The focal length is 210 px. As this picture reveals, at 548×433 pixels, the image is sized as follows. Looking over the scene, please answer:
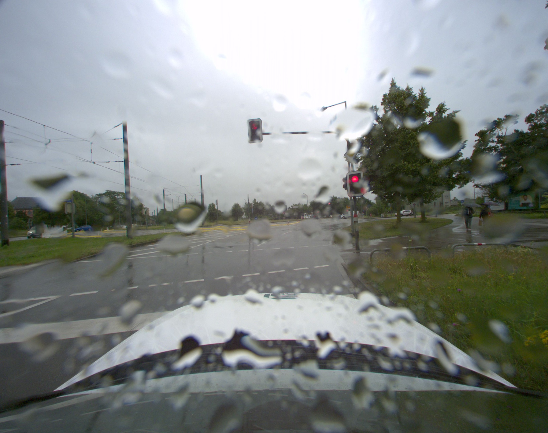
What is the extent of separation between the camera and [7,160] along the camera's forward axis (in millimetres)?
14426

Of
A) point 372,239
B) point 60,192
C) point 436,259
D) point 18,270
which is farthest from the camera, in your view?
point 60,192

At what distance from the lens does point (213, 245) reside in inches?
406

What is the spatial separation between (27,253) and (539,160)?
5646 cm

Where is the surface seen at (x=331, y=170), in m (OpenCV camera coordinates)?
(2.26, -1.87, 8.68)

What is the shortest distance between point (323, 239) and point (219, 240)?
6.60m

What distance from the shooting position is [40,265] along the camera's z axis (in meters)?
7.13

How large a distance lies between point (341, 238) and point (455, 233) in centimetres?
659

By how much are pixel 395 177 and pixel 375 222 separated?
10.9 meters

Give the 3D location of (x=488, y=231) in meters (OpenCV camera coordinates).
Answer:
(11.70, 0.89, 11.38)

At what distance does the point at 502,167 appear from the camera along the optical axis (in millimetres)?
34057

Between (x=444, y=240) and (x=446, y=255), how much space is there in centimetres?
511

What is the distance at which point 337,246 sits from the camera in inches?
383

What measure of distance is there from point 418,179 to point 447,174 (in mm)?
9965

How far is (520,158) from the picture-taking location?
101 feet

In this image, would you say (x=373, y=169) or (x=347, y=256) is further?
(x=373, y=169)

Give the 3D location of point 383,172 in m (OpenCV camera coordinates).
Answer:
(7.92, -3.18, 15.41)

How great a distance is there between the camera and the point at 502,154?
3413 cm

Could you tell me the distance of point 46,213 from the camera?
5189 cm

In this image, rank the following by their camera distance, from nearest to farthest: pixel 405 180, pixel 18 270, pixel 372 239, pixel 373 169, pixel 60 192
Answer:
pixel 18 270
pixel 372 239
pixel 373 169
pixel 405 180
pixel 60 192

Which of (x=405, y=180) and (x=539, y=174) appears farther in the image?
(x=539, y=174)

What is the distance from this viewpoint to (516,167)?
36.3m

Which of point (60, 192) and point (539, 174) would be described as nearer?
point (539, 174)
